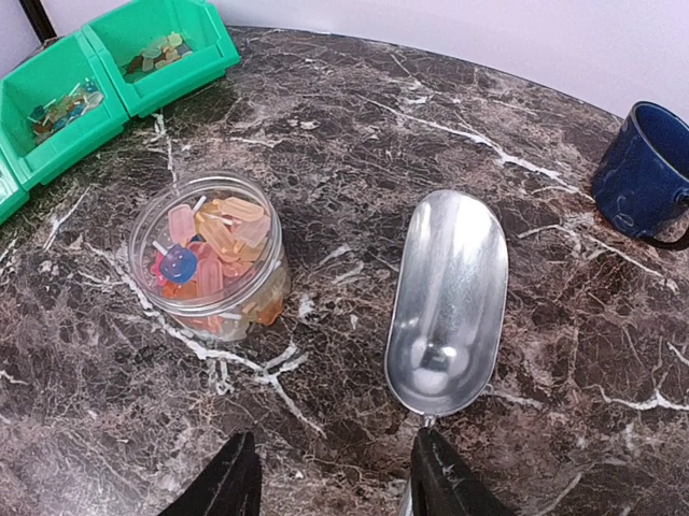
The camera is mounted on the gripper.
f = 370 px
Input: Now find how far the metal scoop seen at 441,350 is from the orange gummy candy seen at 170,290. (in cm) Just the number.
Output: 13.8
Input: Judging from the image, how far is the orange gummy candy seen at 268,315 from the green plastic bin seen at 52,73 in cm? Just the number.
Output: 40.5
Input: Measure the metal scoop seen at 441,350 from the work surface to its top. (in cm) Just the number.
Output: 6.5
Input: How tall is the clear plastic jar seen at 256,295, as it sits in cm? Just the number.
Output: 6.1
